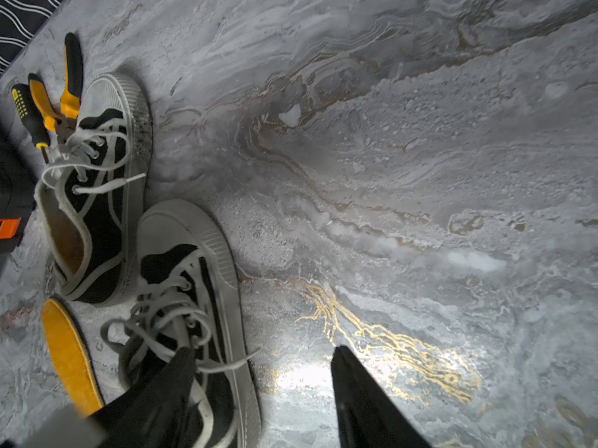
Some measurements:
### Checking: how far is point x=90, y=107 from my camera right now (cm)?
27.5

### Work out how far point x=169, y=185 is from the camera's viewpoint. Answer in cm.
27.3

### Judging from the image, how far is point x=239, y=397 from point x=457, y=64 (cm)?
31.1

